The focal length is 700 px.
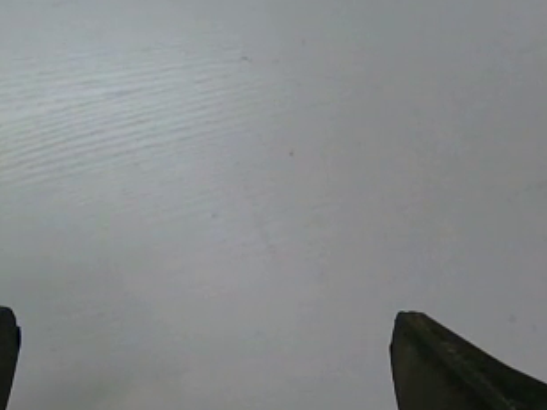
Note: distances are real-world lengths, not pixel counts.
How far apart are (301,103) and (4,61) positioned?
167 mm

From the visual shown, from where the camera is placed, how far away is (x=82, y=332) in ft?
1.205

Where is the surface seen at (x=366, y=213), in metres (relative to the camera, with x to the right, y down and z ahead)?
(0.055, 0.006, 0.424)

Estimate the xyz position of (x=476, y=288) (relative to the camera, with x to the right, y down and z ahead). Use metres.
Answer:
(0.127, 0.053, 0.444)

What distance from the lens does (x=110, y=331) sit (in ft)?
1.220

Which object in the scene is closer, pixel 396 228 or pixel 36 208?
pixel 36 208

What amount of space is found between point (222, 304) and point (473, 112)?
20.0cm

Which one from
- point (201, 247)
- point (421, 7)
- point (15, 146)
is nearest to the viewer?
point (15, 146)

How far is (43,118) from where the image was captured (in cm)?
36.8

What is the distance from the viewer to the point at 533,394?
9.6cm

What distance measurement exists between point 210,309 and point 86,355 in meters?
0.073

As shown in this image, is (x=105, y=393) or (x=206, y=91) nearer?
(x=105, y=393)

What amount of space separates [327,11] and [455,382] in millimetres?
349

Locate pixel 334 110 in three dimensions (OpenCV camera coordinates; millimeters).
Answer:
(36, -55, 421)

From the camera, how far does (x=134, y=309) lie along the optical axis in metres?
0.377

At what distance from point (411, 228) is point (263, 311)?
106mm

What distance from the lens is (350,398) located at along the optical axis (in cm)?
41.3

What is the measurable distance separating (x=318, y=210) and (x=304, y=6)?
0.395ft

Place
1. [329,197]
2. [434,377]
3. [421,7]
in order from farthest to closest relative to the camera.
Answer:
[421,7], [329,197], [434,377]

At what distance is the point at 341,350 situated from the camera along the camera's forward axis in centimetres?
41.3

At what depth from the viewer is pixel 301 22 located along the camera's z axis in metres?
0.418

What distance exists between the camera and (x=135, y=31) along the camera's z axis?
38.7 centimetres

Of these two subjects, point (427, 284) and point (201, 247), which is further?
point (427, 284)
